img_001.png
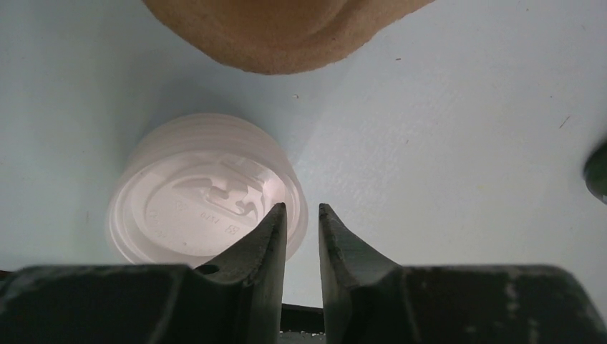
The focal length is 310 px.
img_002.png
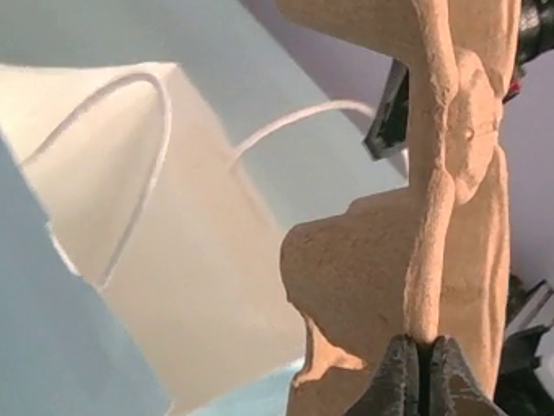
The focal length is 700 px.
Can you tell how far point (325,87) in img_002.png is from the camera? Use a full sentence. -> The z-distance from the camera to point (325,87) in img_002.png is 106.6 cm.
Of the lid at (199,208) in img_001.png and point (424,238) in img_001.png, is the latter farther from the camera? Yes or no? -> Yes.
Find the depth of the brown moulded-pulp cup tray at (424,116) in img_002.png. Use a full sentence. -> Measured from the camera, the brown moulded-pulp cup tray at (424,116) in img_002.png is 14.5 cm away.
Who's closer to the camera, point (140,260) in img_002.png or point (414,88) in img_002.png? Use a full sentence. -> Between point (140,260) in img_002.png and point (414,88) in img_002.png, the one that comes first in depth is point (414,88) in img_002.png.
